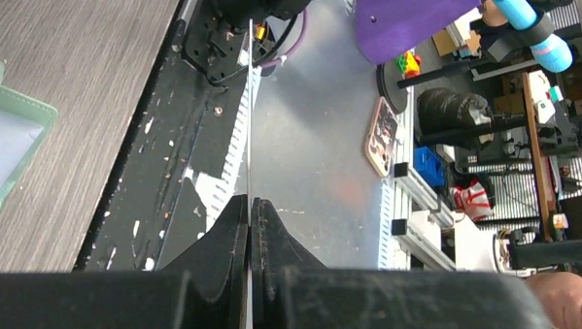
When the spot at (190, 13) and the spot at (452, 215) are compared by distance to the camera, the closer is the spot at (190, 13).
Comparing how far the spot at (237, 151) and the spot at (528, 31) are from the camera, the nearer is the spot at (237, 151).
The spot at (20, 88) lies at roughly 11 in from the camera.
From the viewpoint of this photo, the spot at (33, 194) is 11 in away.
The spot at (378, 172) has a depth from the camera of 29 in.
As the crow flies, the spot at (190, 13) to the spot at (20, 88) is 8 in.
Measured in 3D, the distance from the spot at (452, 215) to the spot at (528, 31) is 17 in.
